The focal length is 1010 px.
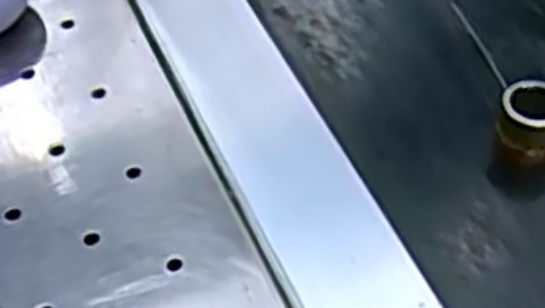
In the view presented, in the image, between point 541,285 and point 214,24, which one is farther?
point 214,24

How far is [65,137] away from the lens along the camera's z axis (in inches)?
13.73

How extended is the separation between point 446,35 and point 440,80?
0.85 inches

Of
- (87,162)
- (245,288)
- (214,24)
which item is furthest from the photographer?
(214,24)

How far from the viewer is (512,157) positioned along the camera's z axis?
1.115 ft

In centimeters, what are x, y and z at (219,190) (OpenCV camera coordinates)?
(-1.7, 1.2, 32.6)

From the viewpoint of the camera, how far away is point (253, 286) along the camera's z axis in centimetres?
30.2

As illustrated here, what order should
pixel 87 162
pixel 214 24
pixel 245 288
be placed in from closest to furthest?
pixel 245 288 → pixel 87 162 → pixel 214 24

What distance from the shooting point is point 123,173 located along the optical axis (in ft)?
1.100

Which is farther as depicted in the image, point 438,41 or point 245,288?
point 438,41

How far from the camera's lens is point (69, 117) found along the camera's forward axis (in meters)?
0.354

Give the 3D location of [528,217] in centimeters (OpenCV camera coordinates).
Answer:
(8.3, 2.1, 32.8)

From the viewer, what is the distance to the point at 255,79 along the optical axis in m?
0.368

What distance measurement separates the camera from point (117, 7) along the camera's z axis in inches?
15.47

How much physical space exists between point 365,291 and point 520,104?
8.2 centimetres

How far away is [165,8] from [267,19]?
0.039 m

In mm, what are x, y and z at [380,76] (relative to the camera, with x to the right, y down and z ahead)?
(39, -28, 366)

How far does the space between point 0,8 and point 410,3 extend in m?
0.153

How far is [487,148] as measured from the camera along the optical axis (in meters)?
0.342

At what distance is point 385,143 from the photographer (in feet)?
1.134

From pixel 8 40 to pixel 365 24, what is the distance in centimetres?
13.3

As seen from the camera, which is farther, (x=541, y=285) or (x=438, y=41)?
(x=438, y=41)
